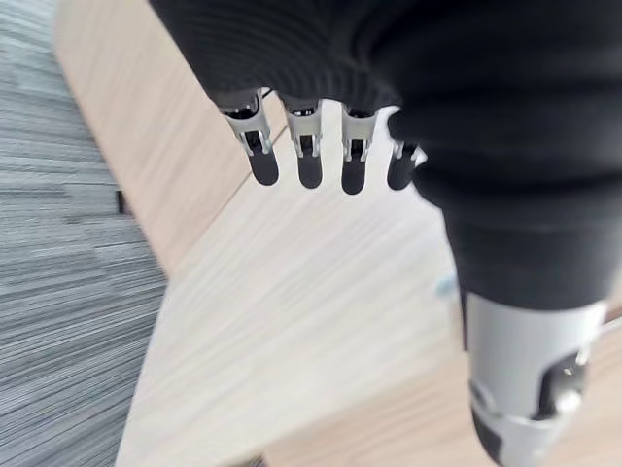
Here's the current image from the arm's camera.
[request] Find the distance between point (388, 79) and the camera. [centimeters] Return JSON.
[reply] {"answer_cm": 6.2}
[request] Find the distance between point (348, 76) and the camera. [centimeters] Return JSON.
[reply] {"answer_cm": 7.6}
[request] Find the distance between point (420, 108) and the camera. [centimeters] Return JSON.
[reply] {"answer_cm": 5.9}
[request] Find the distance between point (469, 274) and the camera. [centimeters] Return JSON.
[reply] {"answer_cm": 6.8}
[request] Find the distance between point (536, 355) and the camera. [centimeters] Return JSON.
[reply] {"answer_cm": 6.5}
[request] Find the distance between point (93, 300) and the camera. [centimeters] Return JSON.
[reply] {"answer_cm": 74.2}
